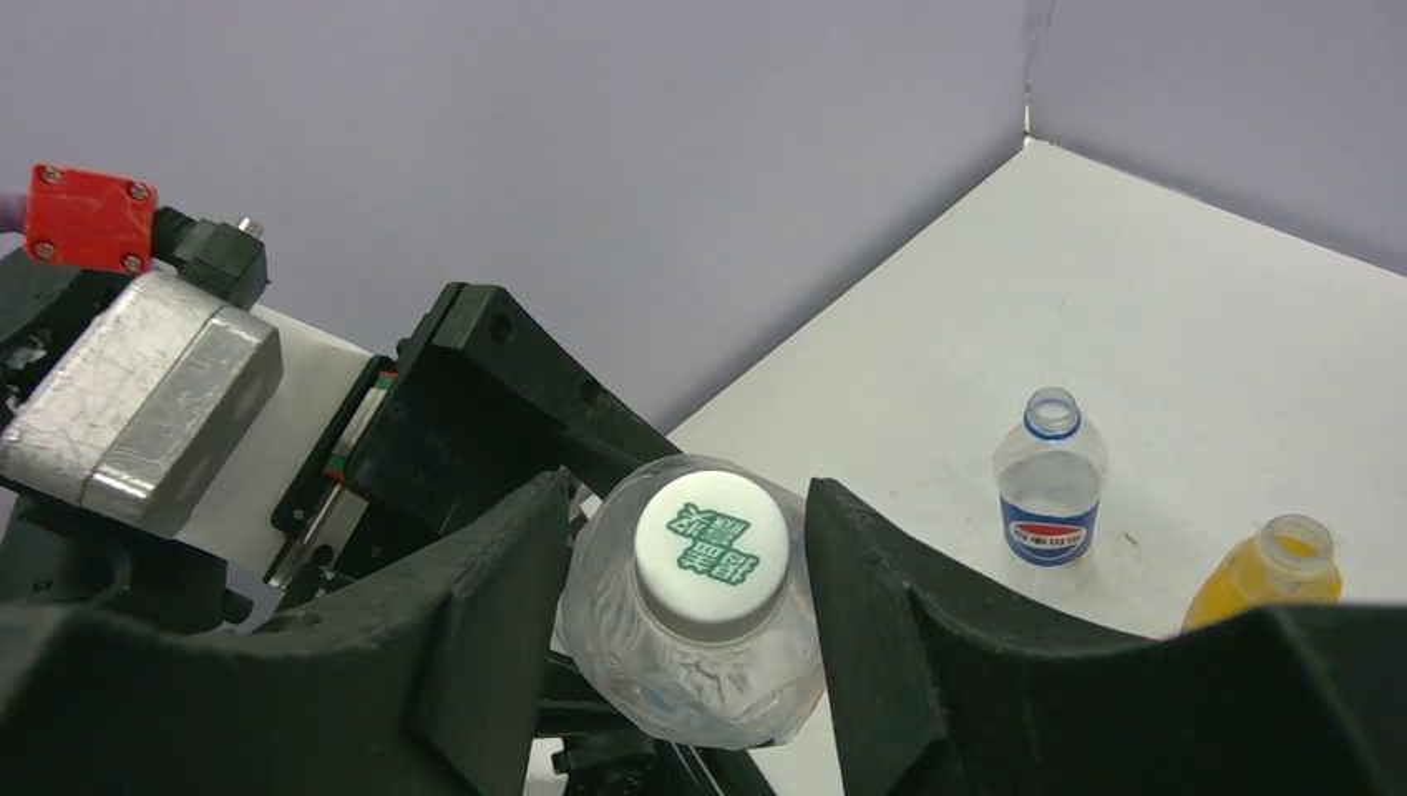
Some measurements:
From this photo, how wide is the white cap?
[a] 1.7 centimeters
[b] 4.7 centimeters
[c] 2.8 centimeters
[c]
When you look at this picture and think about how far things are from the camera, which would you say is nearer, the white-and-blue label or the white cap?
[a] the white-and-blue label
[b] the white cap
[b]
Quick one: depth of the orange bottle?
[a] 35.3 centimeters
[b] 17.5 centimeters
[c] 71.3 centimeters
[a]
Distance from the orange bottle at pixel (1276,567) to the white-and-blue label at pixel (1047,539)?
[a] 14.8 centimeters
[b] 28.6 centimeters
[a]
